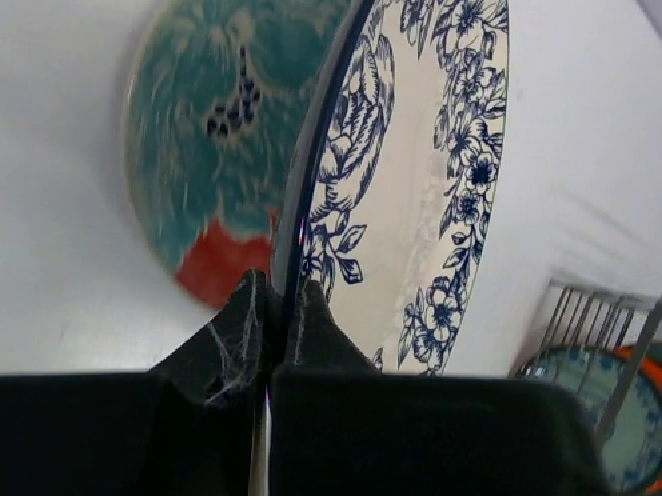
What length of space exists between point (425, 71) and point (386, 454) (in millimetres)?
186

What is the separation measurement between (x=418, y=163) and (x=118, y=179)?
143 mm

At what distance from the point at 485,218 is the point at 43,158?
0.719 ft

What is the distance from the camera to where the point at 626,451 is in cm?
51.9

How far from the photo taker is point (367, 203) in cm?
18.7

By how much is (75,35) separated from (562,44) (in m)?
0.39

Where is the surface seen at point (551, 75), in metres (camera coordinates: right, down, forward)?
(0.189, -0.148, 0.450)

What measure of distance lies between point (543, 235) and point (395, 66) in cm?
39.7

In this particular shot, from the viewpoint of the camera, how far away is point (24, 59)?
20.8 centimetres

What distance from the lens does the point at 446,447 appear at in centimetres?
3.2

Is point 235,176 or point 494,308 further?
point 494,308

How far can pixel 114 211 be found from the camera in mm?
252

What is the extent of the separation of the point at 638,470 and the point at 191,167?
0.51 metres

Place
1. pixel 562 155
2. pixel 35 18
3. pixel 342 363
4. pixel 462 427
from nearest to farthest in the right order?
pixel 462 427 < pixel 342 363 < pixel 35 18 < pixel 562 155

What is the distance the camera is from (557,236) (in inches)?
21.32

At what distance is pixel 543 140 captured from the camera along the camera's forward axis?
1.551 ft

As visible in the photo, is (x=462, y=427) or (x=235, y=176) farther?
(x=235, y=176)

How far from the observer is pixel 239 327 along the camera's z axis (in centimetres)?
10.1

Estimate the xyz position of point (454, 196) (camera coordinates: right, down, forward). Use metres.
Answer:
(0.060, -0.025, 0.256)

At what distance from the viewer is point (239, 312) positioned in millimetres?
109

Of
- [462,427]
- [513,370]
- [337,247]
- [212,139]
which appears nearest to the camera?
[462,427]

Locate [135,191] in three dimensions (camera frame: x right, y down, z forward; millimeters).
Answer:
(-88, -25, 230)

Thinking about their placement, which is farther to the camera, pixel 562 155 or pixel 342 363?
pixel 562 155
